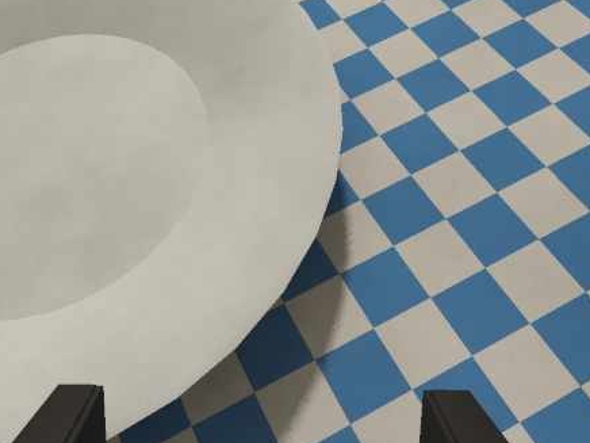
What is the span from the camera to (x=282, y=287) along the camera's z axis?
153 millimetres

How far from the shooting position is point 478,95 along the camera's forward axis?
0.671ft

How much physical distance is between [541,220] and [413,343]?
5.7cm

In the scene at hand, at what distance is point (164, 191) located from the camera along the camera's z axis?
0.189 meters

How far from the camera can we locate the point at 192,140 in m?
0.199

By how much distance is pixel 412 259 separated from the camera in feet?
0.578

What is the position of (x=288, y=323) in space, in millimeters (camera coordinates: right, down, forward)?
(-2, 30, 169)

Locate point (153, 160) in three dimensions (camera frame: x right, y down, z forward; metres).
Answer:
(-0.050, -0.021, 0.196)

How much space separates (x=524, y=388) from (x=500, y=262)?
36 millimetres

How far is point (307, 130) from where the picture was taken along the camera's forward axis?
0.182 meters

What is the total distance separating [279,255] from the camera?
15.9cm

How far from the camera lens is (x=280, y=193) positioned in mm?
173

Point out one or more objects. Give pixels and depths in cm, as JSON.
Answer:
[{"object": "plate", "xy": [58, 193], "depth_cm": 19.2}]
